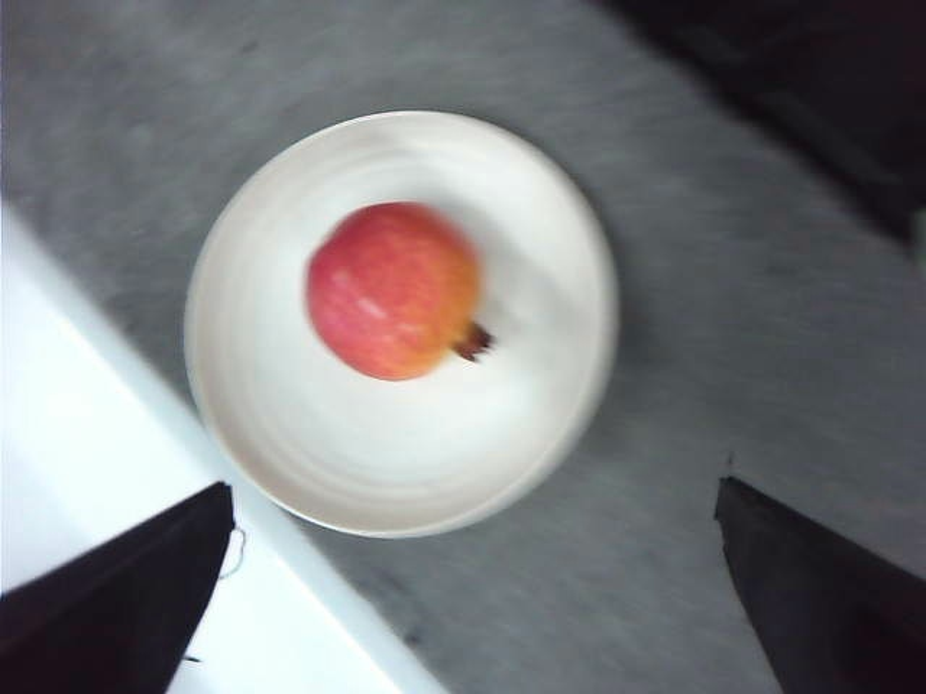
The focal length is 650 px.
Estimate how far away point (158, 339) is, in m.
0.349
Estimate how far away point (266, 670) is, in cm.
32.9
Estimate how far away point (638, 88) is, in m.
0.329
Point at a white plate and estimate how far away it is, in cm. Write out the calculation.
Position in the image: (368, 456)
Endpoints: (276, 156), (530, 488)
Size in pixels = √((530 − 276)² + (488 − 156)²) = 418 px
Actual size ≈ 20.2 cm
Depth = focal length × actual size ÷ size in pixels = 650 × 20.2 ÷ 418 = 31.4 cm
